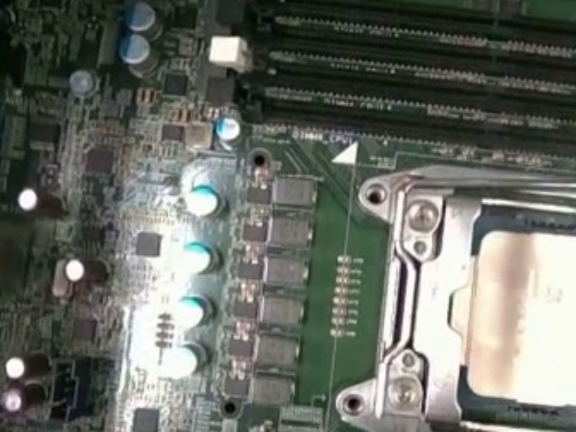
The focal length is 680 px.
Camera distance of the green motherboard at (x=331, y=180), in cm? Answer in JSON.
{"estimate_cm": 18.6}
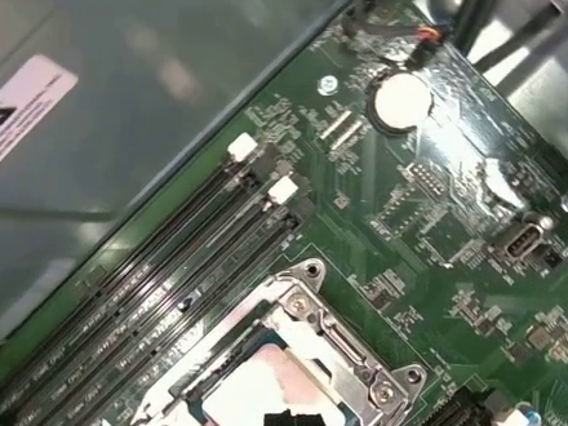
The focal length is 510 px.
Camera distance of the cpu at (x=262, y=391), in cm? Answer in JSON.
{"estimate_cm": 18.7}
